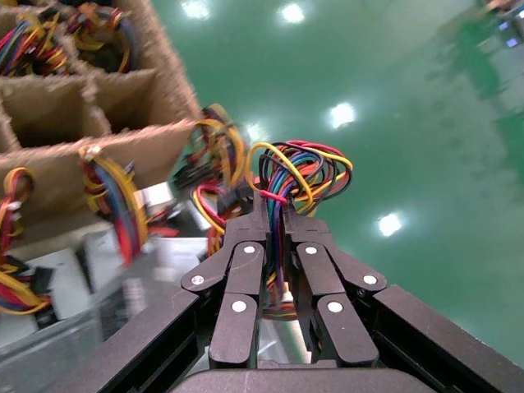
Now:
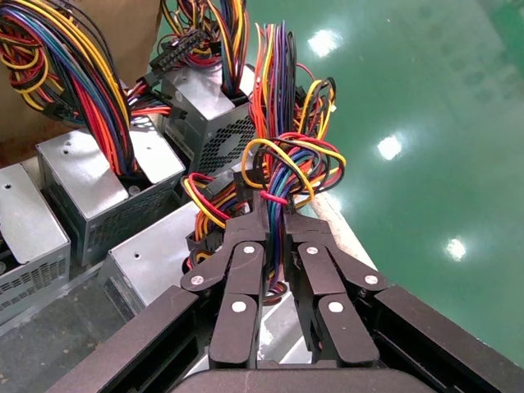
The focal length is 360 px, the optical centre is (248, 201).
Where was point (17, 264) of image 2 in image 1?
[57, 319]
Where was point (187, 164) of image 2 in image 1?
hidden
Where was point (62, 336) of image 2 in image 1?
[64, 368]
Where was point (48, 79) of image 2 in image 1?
[103, 196]
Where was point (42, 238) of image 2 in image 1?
[76, 303]
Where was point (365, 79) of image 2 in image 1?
[370, 163]
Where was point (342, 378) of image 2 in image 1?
on the gripper
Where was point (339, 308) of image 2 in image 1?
on the gripper
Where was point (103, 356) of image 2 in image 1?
on the gripper
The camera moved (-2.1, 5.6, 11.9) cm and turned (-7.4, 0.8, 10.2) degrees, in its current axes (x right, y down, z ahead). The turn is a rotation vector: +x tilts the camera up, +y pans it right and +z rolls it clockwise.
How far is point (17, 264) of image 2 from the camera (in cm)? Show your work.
In image 1: (57, 319)
Lens distortion: small
Corrected for the turn = (57, 319) rotated by (7.4, -0.8, -10.2) degrees = (77, 301)
Shift in x = 77 - 17 = 60 px
Pixels from centre = 77 - 248 = -171 px
Depth = (focal length × move right - pixels from centre × move ahead) / shift = (360 × (-2.1) - (-171) × 11.9) / 60 = (-756 - (-2034.9)) / 60 = 1278.9 / 60 = 21.3 cm
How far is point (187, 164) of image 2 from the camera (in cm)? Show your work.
In image 1: hidden, so can't triangulate
Depth ≈ 35.6 cm
